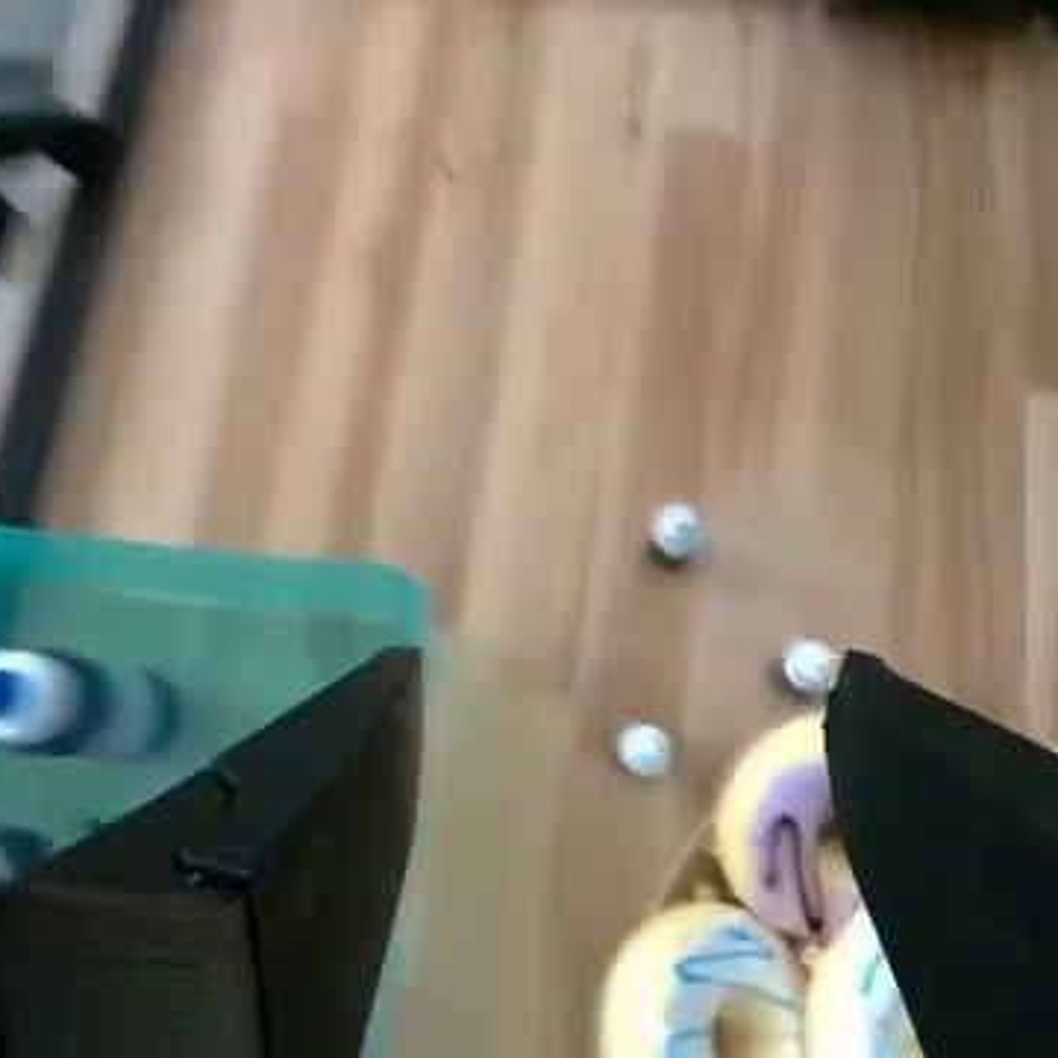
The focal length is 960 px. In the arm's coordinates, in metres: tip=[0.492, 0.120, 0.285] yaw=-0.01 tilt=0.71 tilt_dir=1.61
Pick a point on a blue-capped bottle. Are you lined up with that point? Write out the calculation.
Blue-capped bottle: pixel (48, 703)
Where the gripper would land if it went straight down: (618, 840)
Error right in the image ≈ -0.171 m
Error up in the image ≈ 0.034 m
Image right, in the arm's axes = (cos(yaw), sin(yaw)) = (cos(-0.01), sin(-0.01)) = (1.000, -0.010)
Image up, in the arm's axes = (-sin(yaw), cos(yaw)) = (0.010, 1.000)
Move = error right × image right + error up × image up = -0.171 × (1.000, -0.010) + 0.034 × (0.010, 1.000) = (-0.171, 0.036) m
New position = tip + move = (0.492, 0.120) + (-0.171, 0.036) = (0.321, 0.156) m
Distance to move = √((-0.171)² + 0.036²) = 0.175 m
Lined up (within 0.02 m)? 0.175 ≥ 0.02, so no
